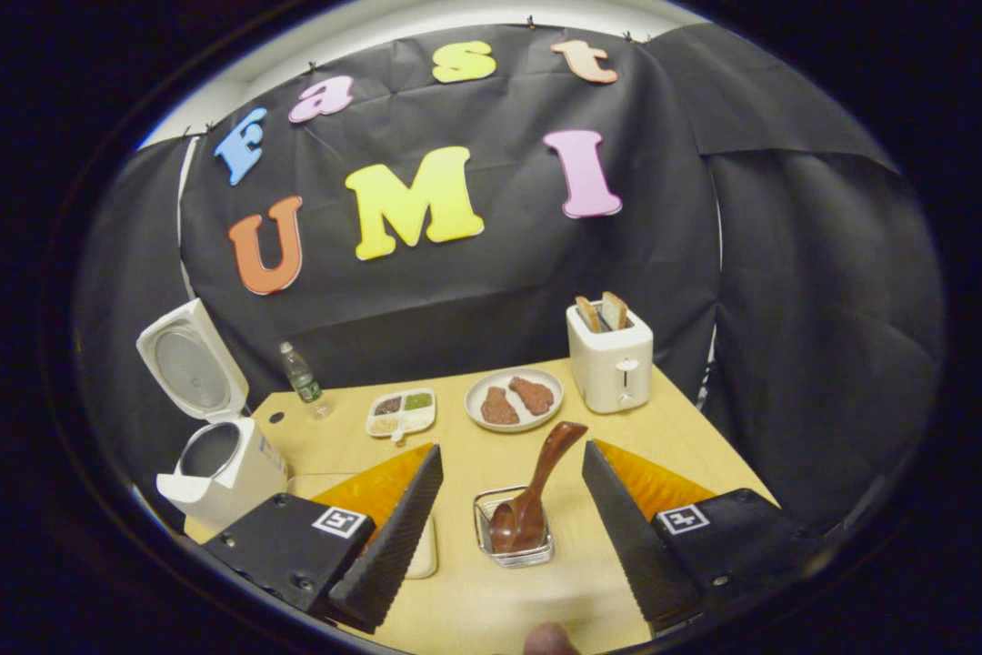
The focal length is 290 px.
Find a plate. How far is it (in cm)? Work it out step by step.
Position in the image: (536, 376)
Edge pixels: (466, 406), (563, 394)
Apparent span = √((563 − 466)² + (406 − 394)²) = 98 px
Physical span ≈ 20.8 cm
Distance = focal length × physical span ÷ apparent span = 290 × 20.8 ÷ 98 = 61.6 cm
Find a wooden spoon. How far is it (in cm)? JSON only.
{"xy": [516, 521], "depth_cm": 24.6}
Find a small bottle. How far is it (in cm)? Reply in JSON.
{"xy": [298, 371], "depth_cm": 57.4}
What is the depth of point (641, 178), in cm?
69.8
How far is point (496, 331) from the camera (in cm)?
82.4
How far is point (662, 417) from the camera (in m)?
0.48
